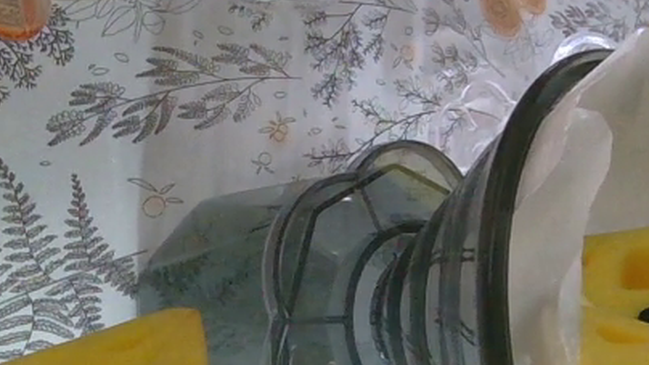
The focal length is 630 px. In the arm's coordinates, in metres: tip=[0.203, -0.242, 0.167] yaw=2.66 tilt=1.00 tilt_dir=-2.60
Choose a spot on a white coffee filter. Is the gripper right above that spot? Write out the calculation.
White coffee filter: pixel (644, 153)
Where the gripper would land: (79, 337)
Error right in the image ≈ 0.065 m
Error up in the image ≈ 0.035 m
Image right, in the arm's axes = (cos(yaw), sin(yaw)) = (cos(2.66), sin(2.66)) = (-0.886, 0.463)
Image up, in the arm's axes = (-sin(yaw), cos(yaw)) = (-0.463, -0.886)
Move = error right × image right + error up × image up = 0.065 × (-0.886, 0.463) + 0.035 × (-0.463, -0.886) = (-0.074, -0.001) m
Target = tip + move = (0.203, -0.242) + (-0.074, -0.001) = (0.129, -0.243) m
Distance to move = √((-0.074)² + (-0.001)²) = 0.074 m
Lined up (within 0.02 m)? 0.074 ≥ 0.02, so no
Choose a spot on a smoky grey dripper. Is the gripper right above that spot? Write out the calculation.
Smoky grey dripper: pixel (355, 330)
Where the gripper would land: (79, 337)
Error right in the image ≈ 0.038 m
Error up in the image ≈ 0.001 m
Image right, in the arm's axes = (cos(yaw), sin(yaw)) = (cos(2.66), sin(2.66)) = (-0.886, 0.463)
Image up, in the arm's axes = (-sin(yaw), cos(yaw)) = (-0.463, -0.886)
Move = error right × image right + error up × image up = 0.038 × (-0.886, 0.463) + 0.001 × (-0.463, -0.886) = (-0.034, 0.017) m
Target = tip + move = (0.203, -0.242) + (-0.034, 0.017) = (0.169, -0.225) m
Distance to move = √((-0.034)² + 0.017²) = 0.038 m
Lined up (within 0.02 m)? 0.038 ≥ 0.02, so no
